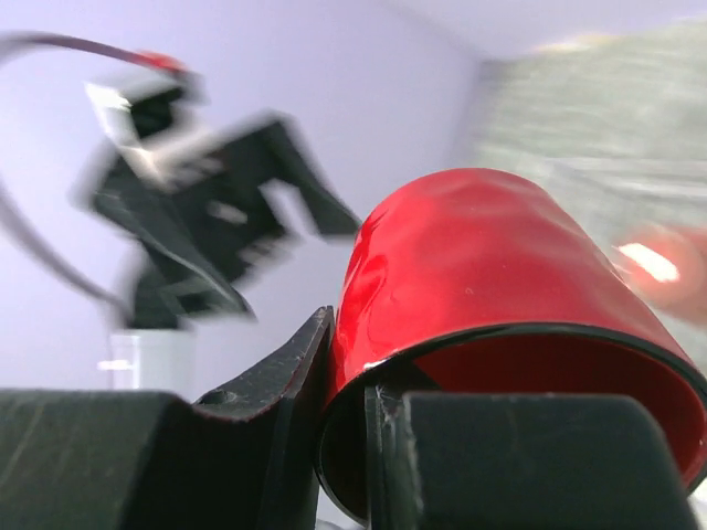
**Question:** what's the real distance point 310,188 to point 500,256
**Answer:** 23.3 cm.

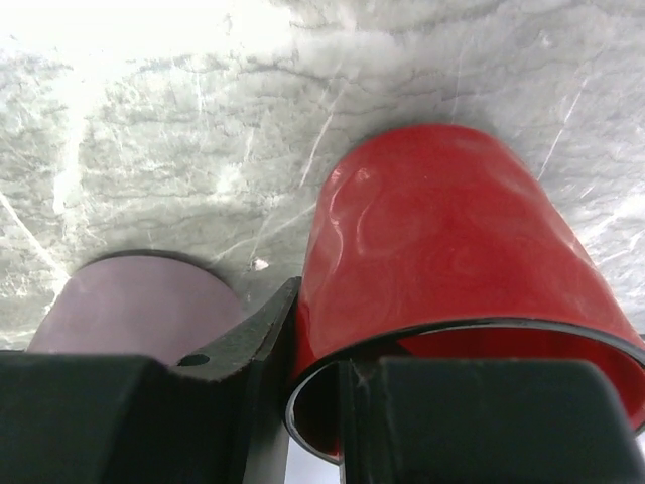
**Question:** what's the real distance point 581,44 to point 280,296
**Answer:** 12.2 cm.

